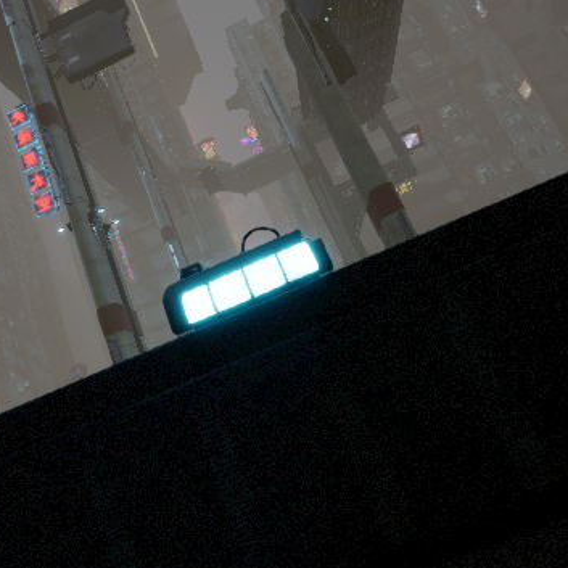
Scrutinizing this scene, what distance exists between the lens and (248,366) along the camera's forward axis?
3643mm

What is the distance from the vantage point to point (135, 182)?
52889 mm

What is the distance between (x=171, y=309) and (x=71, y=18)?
23823 millimetres

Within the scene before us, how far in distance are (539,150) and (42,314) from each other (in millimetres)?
65814

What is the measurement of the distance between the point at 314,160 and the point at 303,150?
142 centimetres

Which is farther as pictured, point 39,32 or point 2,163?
point 2,163

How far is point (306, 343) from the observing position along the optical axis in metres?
3.64

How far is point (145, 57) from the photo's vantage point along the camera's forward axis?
66885mm

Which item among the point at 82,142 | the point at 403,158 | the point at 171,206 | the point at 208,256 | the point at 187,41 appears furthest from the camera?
the point at 187,41

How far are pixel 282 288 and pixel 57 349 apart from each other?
7244 cm

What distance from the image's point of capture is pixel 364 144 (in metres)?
18.2

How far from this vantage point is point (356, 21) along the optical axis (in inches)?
911

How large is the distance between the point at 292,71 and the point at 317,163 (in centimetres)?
3424

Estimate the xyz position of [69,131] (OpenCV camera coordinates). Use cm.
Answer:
(-902, -641, 2076)

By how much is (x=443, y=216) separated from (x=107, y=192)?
4000 cm

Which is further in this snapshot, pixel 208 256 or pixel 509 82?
pixel 509 82

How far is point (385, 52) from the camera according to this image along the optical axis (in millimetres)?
26643

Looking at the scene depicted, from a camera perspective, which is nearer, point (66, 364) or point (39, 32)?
point (39, 32)

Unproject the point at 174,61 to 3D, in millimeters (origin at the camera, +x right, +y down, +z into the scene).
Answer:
(-15963, -31876, 72541)

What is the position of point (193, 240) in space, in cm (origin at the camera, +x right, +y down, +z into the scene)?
(-1100, -522, 6068)

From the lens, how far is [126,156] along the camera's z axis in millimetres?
48006

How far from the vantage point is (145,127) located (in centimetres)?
6465

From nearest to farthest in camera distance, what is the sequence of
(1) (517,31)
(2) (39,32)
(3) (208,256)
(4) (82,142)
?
(2) (39,32), (4) (82,142), (3) (208,256), (1) (517,31)
